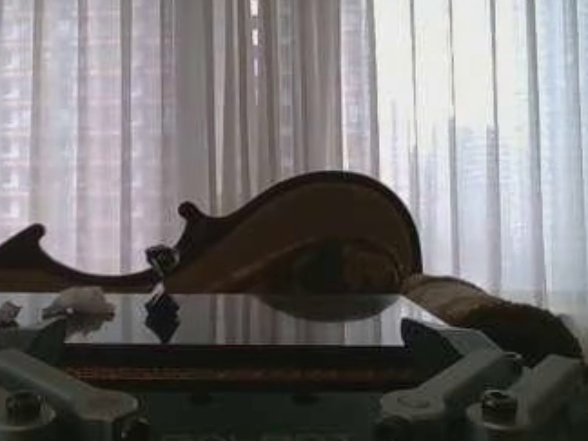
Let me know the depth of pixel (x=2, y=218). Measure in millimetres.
roughly 3026 millimetres
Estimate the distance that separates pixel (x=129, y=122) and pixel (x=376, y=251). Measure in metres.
roughly 1.343 metres
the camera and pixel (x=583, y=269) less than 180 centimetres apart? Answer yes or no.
no
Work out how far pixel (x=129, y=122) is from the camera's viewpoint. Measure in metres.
roughly 3.059 metres
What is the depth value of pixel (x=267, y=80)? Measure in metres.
roughly 3.122 metres
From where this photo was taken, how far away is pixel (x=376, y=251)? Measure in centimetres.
roughly 230.3 centimetres
